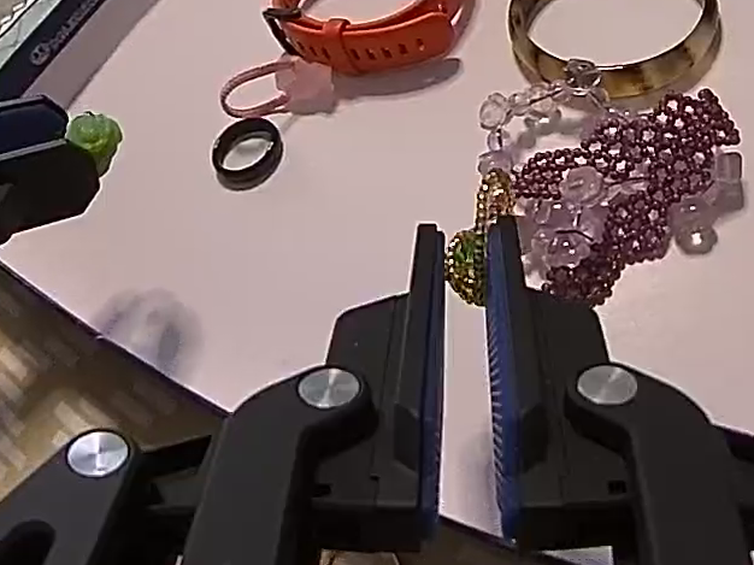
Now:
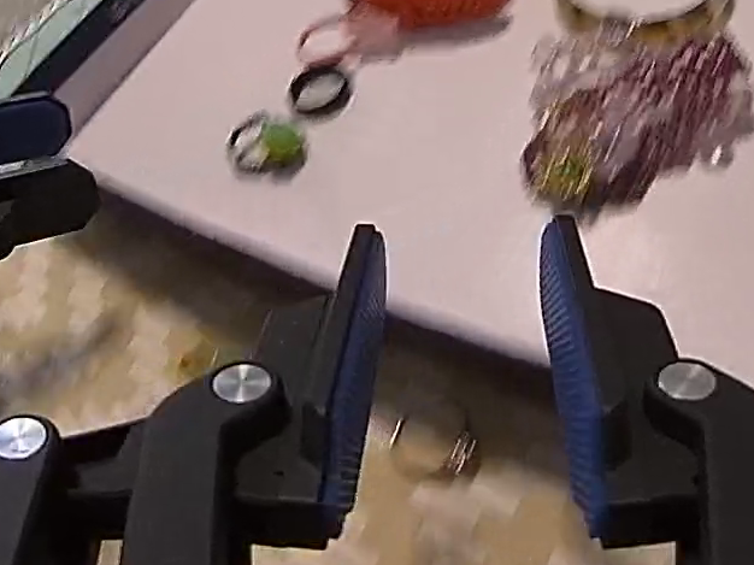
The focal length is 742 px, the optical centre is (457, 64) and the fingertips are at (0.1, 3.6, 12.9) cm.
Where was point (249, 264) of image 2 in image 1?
[155, 375]
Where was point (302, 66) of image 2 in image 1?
[230, 120]
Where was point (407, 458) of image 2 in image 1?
out of view
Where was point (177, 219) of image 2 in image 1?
[82, 316]
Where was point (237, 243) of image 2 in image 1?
[140, 350]
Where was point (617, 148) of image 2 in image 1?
[580, 230]
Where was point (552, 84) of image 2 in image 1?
[506, 147]
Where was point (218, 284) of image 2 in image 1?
[136, 388]
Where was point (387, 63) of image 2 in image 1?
[322, 117]
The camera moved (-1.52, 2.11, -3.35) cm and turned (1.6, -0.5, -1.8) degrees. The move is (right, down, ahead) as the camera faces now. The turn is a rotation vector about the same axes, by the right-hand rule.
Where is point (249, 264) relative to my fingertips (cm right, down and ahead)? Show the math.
Match in image 1: (155, 375)
Lens distortion: too large to triangulate
Depth by eye ≈ 17.8 cm
Right of the camera ≈ -5.3 cm
Down from the camera ≈ 5.1 cm
From the fingertips = (right, down, depth) - fingertips = (-5.3, 5.1, 17.8) - (0.1, 3.6, 12.9) = (-5.4, 1.5, 4.9) cm
Would closing now pinch that exact spot? no
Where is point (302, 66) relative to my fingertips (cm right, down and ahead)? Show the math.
Match in image 1: (230, 120)
Lens distortion: small
With the camera's turn undone = (230, 120) rotated by (-1.6, 0.5, 1.8) degrees = (235, 134)
Shift in y = 134 - 66 = 68 px
Pixels from centre = 134 - 64 = 70 px
Depth = (focal length × move down - pixels from centre × move ahead) / shift = (742 × 2.11 - 70 × (-3.35)) / 68 = (1565.62 - (-234.5)) / 68 = 1800.12 / 68 = 26.5 cm
Right of the camera = (x - centre x) × depth / focal length = (302 - 457) × 26.5 / 742 = -5.5 cm
Down from the camera = (y - centre y) × depth / focal length = (66 - 64) × 26.5 / 742 = 0.1 cm
From the fingertips = (right, down, depth) - fingertips = (-5.5, 0.1, 26.5) - (0.1, 3.6, 12.9) = (-5.6, -3.5, 13.6) cm
Would closing now pinch that exact spot? no
